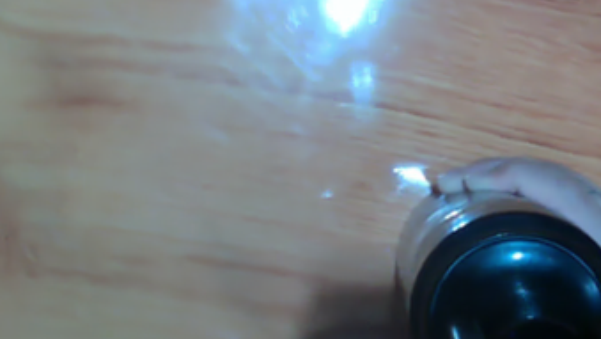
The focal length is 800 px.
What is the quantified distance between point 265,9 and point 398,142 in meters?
0.08

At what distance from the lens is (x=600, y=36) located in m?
0.33

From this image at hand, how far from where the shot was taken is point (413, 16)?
337mm

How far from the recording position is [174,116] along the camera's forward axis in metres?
0.34

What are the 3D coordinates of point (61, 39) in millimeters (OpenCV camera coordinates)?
(-98, -53, 344)

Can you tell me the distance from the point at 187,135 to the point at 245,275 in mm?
64

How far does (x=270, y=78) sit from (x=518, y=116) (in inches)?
4.24

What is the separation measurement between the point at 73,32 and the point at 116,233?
8.5 centimetres

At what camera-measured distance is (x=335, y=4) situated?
0.34 metres

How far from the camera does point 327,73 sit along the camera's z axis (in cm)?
34.0

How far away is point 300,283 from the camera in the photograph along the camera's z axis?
347 millimetres

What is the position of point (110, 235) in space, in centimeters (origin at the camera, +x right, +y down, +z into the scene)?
(-7.9, 2.7, 34.9)

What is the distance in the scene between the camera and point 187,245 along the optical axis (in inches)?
13.69

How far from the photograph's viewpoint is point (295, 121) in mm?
342

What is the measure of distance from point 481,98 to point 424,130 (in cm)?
2.8

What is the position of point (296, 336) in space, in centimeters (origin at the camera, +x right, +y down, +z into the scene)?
(-0.1, 7.1, 34.9)

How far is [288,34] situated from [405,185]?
8.1 cm

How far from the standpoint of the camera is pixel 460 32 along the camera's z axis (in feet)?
1.10
